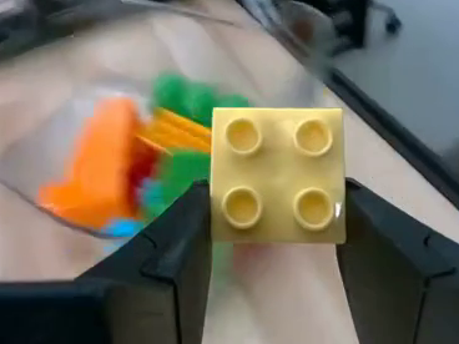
lens-to-yellow brick seen at (276,145) distance (cm): 9.3
width across the yellow brick seen at (276,145) (cm): 3.0
